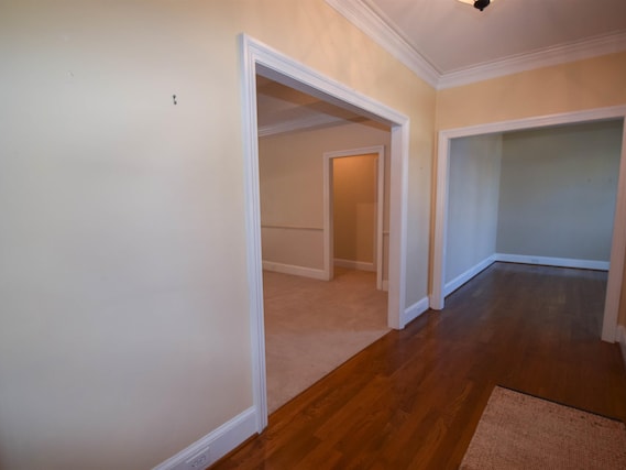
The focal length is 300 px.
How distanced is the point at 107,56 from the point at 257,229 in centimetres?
92

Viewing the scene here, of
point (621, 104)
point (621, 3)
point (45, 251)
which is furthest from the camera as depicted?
point (621, 104)

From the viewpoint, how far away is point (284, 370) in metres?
2.39

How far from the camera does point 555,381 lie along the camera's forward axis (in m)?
2.12

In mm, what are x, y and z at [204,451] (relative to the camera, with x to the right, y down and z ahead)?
(-532, 1068, 1513)

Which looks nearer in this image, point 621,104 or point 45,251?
point 45,251

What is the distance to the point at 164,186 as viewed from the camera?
4.26ft

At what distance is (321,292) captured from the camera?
4.41 m

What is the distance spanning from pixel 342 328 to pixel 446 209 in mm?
1806

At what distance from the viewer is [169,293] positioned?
4.44 feet

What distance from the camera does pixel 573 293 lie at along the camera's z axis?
13.2 ft

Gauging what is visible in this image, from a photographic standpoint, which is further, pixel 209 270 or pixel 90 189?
pixel 209 270

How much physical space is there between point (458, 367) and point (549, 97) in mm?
2636

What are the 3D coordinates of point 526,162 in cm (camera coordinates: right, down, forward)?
(430, -146, 582)

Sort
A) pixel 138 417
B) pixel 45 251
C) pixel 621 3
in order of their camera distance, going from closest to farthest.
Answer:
1. pixel 45 251
2. pixel 138 417
3. pixel 621 3

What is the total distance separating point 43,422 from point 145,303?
463 mm

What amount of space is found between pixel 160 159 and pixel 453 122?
3.14m

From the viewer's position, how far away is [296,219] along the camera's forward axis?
5438 millimetres

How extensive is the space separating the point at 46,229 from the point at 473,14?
2854 millimetres

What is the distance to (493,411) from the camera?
1.84 meters

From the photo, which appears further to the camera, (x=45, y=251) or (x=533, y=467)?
(x=533, y=467)

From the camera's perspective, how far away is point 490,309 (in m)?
3.54

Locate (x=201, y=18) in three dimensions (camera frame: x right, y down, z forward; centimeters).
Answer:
(-49, -96, 137)
